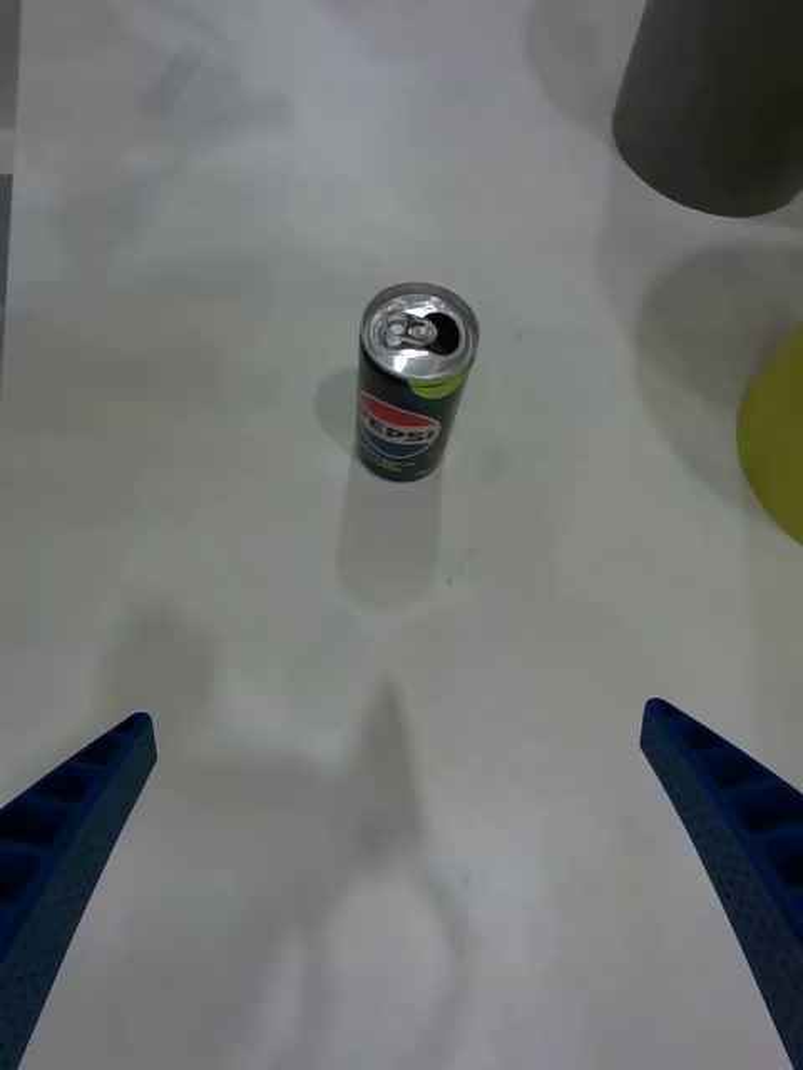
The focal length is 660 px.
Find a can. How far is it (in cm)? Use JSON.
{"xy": [417, 358], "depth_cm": 27.8}
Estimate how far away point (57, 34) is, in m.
0.469
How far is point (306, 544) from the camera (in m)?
0.348
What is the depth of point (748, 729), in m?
0.338
